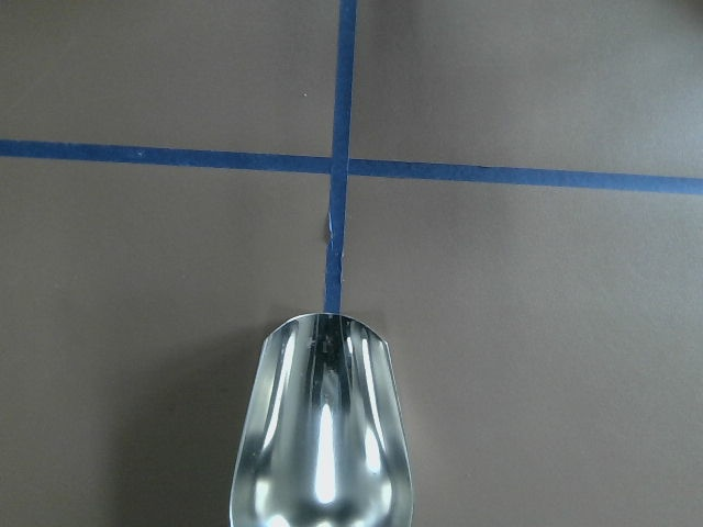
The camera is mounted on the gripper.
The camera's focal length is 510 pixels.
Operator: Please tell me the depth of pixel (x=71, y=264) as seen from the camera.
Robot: 0.300 metres.
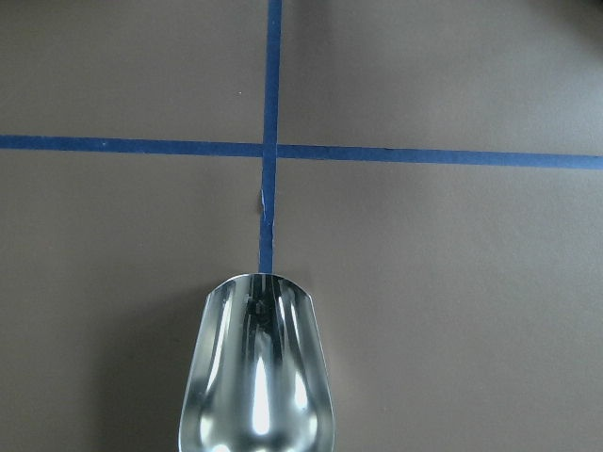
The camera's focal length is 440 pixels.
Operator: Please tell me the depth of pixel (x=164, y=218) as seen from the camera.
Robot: 0.312 metres.
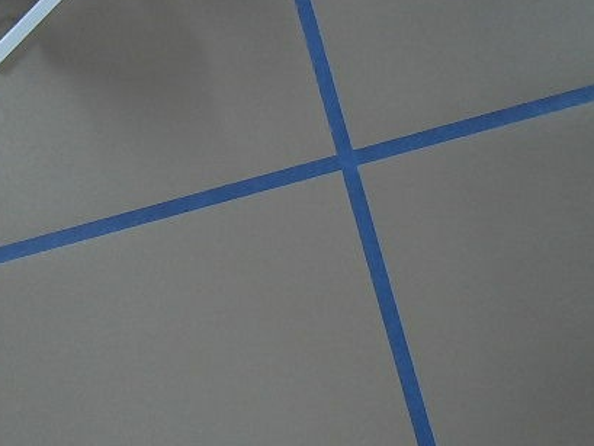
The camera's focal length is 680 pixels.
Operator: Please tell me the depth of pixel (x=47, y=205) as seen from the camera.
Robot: 0.426 metres.
